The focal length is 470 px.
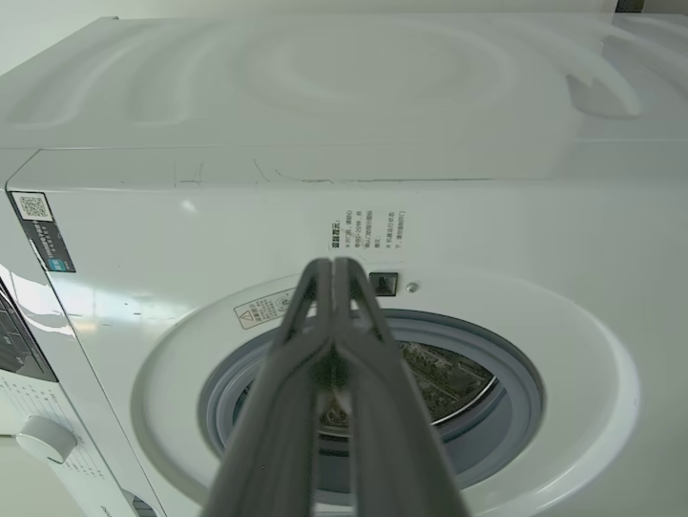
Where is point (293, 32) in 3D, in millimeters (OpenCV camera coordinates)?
(-65, -288, 587)

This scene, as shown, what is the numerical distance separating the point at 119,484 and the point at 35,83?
0.441 metres

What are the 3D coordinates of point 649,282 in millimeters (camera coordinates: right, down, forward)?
(220, 17, 344)

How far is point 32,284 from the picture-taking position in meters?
0.334

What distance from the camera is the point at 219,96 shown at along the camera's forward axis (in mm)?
399

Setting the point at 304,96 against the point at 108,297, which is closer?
the point at 108,297

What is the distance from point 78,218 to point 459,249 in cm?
25.1

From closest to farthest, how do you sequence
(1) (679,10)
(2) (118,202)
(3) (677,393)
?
(2) (118,202) < (3) (677,393) < (1) (679,10)

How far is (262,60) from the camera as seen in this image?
49.1 centimetres

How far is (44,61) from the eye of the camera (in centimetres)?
46.9

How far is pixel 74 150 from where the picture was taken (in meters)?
0.317

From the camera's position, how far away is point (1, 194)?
284mm

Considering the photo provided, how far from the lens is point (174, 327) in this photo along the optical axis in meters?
0.363

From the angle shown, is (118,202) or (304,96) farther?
(304,96)

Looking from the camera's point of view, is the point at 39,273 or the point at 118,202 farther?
the point at 39,273

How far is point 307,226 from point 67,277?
18.1 cm

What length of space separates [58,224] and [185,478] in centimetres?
37.4

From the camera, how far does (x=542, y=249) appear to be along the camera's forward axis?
1.058 feet

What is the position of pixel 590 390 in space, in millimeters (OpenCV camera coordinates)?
(234, 125, 458)

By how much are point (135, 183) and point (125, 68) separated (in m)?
0.242

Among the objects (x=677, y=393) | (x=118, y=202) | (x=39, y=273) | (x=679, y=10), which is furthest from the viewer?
(x=679, y=10)

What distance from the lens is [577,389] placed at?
457mm

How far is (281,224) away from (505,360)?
244mm
